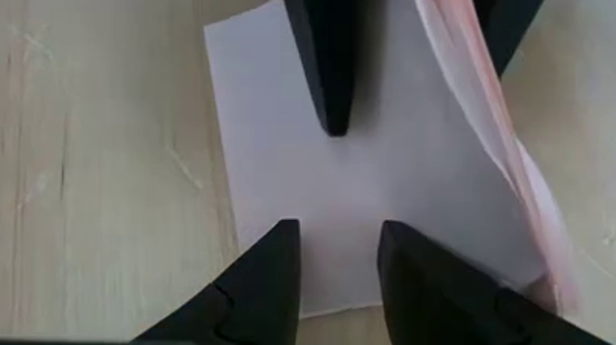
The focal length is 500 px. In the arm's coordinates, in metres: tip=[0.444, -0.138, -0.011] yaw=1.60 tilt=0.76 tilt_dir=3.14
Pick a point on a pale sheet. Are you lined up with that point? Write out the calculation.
Pale sheet: pixel (370, 186)
Spot straight below the gripper: (329, 247)
Gap right in the picture ≈ 0.008 m
Gap up in the picture ≈ 0.011 m
Picture right, in the arm's axes = (cos(yaw), sin(yaw)) = (cos(1.60), sin(1.60)) = (-0.029, 1.000)
Picture up, in the arm's axes = (-sin(yaw), cos(yaw)) = (-1.000, -0.029)
Move = gap right * picture right + gap up * picture up = 0.008 * (-0.029, 1.000) + 0.011 * (-1.000, -0.029) = (-0.011, 0.008) m
Goal = tip + move = (0.444, -0.138) + (-0.011, 0.008) = (0.433, -0.130) m
Distance to move = sqrt((-0.011)^2 + 0.008^2) = 0.014 m
Lined up (within 0.02 m)? 0.014 < 0.02, so yes
